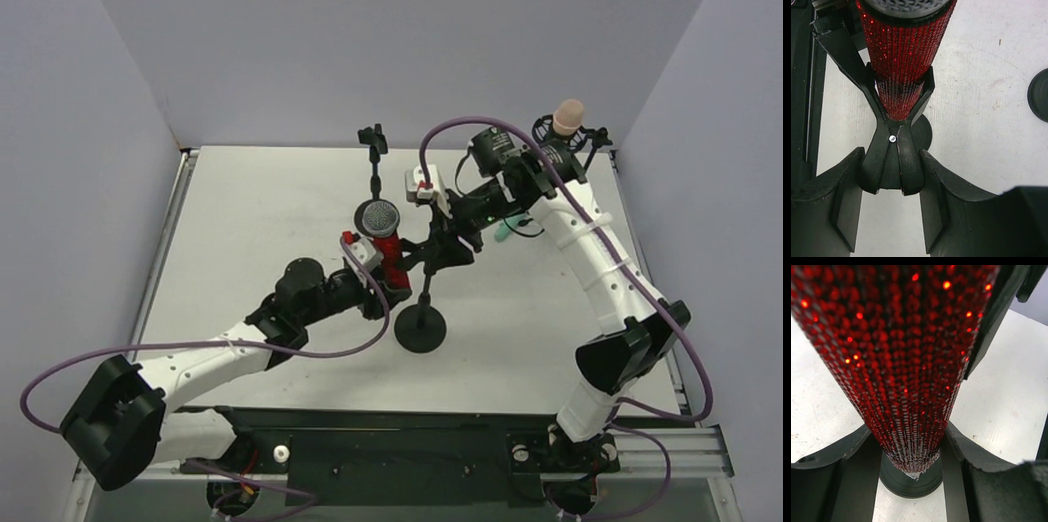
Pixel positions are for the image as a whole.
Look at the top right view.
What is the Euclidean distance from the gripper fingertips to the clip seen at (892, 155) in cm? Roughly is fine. The fingertips are 2 centimeters from the clip seen at (892, 155).
